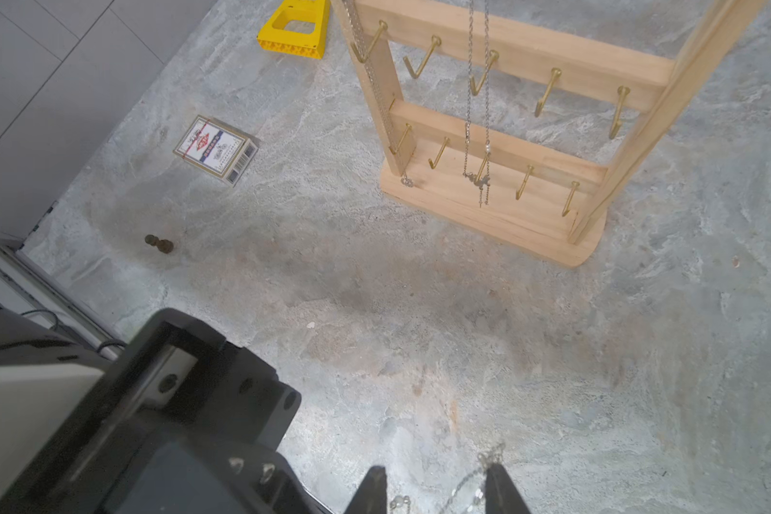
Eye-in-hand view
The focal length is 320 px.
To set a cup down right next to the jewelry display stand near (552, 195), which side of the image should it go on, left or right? Right
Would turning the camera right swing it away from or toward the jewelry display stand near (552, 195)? Toward
